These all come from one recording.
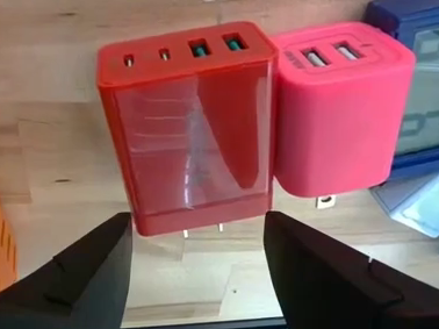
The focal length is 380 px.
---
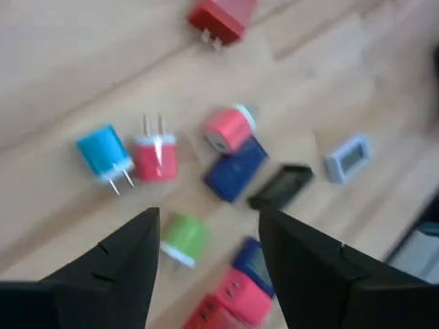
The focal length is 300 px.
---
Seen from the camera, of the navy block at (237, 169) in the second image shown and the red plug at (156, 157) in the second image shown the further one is the navy block.
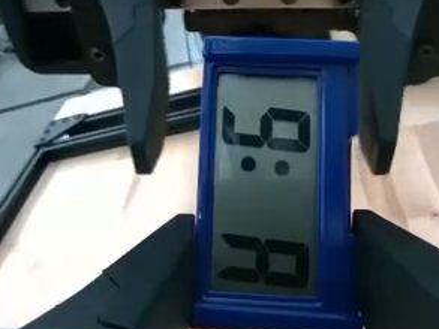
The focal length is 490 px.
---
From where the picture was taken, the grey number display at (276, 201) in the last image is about 9.7 cm away.
